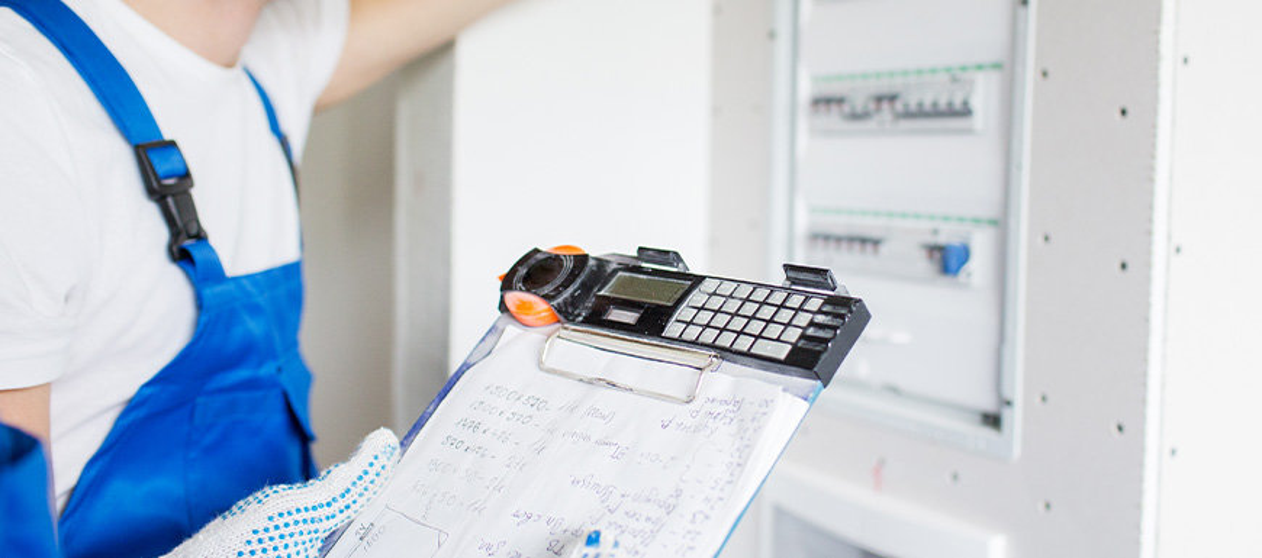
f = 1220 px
> The calculator length?
218 mm end to end.
> Which would measure longer end to end, the calculator keypad or the calculator display screen?
It's the calculator keypad.
> Estimate which is larger: the metal clipboard clip or the black plastic buckle.
The metal clipboard clip is physically larger.
> Need depth of the calculator display screen from the camera.
Depth: 788 mm.
